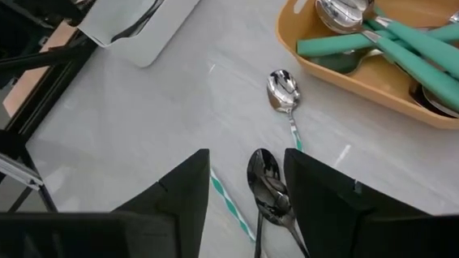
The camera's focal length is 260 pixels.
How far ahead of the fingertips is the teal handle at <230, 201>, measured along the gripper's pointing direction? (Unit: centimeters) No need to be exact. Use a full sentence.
Along the gripper's pointing direction, the teal handle at <230, 201> lies ahead of the fingertips by 15 cm.
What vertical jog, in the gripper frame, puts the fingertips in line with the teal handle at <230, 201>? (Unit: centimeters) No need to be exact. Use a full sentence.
In the tool frame, the vertical correction needed to align with the teal handle at <230, 201> is 15 cm down.
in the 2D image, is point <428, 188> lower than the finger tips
Yes.
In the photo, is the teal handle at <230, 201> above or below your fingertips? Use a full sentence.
In the photo, the teal handle at <230, 201> is below the fingertips.
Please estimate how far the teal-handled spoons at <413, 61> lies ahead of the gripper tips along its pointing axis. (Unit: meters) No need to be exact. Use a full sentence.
Counting only the direction the gripper points, the teal-handled spoons at <413, 61> is ahead of the jaw tips by 0.15 m.
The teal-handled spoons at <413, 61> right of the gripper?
yes
